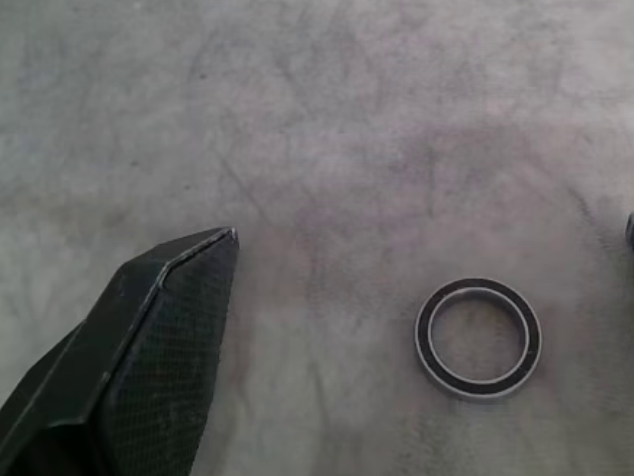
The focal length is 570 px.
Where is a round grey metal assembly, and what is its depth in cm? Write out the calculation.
Pixel: (496, 293)
Edge pixels: (415, 340), (540, 340)
Size in the image = 540 - 415 = 125 px
Physical size ≈ 2.1 cm
Depth = focal length * physical size / size in the image = 570 * 2.1 / 125 = 9.6 cm
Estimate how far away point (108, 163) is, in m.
0.118
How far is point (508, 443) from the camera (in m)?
0.088
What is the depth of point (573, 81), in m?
0.126
